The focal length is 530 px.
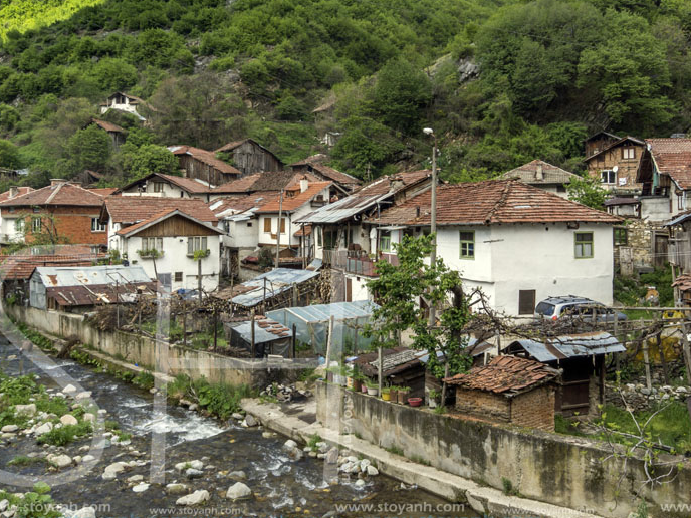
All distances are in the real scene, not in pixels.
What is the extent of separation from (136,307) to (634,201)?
26.0 metres

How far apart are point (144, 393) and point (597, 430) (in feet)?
51.9

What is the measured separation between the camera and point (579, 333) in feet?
42.8

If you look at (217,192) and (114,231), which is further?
(217,192)

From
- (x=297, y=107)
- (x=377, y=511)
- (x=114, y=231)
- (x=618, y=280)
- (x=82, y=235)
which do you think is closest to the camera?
(x=377, y=511)

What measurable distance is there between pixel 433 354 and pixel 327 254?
1805 cm

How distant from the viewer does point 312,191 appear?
118 ft

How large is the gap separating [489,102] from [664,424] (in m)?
43.8

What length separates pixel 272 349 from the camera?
18.9m

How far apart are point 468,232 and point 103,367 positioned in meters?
16.4

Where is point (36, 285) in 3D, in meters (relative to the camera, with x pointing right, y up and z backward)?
(-16.48, -1.43, -29.35)

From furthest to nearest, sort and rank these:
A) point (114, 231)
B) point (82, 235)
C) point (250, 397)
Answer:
point (82, 235), point (114, 231), point (250, 397)

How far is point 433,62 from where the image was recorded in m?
76.8

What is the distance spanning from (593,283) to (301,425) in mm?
12307

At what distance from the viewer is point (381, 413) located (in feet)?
43.6

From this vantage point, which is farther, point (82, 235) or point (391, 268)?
point (82, 235)

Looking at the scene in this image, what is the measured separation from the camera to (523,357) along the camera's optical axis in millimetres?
12203

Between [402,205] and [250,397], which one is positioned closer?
[250,397]

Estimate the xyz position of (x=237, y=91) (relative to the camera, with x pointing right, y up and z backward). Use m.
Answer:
(-15.73, 24.59, -78.48)

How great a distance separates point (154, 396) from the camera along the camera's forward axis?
19.8 m

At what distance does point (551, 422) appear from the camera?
1108 cm

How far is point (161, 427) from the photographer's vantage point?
54.6 feet

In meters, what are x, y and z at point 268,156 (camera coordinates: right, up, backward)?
(-8.63, 11.70, -60.41)
